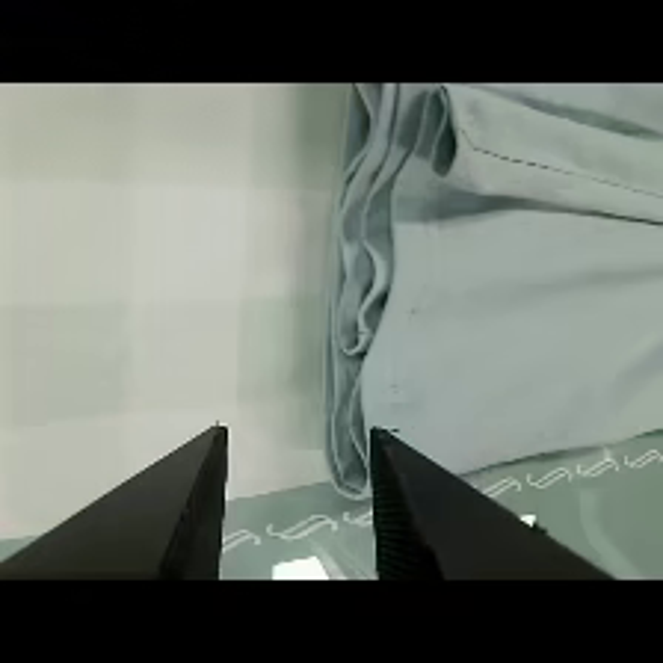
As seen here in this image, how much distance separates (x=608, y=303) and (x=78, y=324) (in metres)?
0.25

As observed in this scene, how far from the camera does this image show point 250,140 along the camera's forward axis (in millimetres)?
247

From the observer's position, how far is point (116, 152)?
0.747 feet

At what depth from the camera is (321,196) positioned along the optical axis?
264 millimetres

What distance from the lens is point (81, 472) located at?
0.810ft

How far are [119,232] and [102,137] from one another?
30 mm

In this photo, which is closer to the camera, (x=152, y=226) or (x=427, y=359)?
(x=152, y=226)

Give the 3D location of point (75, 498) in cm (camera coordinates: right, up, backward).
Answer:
(-8.1, -5.4, -24.8)

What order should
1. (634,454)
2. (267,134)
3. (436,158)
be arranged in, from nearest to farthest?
1. (436,158)
2. (267,134)
3. (634,454)

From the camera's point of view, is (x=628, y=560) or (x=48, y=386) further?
(x=628, y=560)

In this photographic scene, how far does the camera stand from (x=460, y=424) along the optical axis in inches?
12.51

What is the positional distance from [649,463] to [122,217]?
31.4cm

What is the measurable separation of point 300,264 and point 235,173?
0.04 metres

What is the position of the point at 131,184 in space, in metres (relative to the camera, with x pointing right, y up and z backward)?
(-0.058, 0.052, -0.232)

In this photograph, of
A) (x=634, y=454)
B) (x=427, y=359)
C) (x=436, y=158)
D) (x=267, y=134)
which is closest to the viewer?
(x=436, y=158)

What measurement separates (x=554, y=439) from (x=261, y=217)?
19.3 centimetres

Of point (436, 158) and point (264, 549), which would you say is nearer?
point (436, 158)

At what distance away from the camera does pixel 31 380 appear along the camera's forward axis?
232mm

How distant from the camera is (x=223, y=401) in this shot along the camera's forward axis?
266 millimetres

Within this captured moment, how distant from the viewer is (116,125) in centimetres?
22.6

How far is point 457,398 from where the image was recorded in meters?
0.31

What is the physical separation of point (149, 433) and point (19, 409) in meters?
0.04

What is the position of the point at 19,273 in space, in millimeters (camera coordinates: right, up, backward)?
(-91, 22, -223)
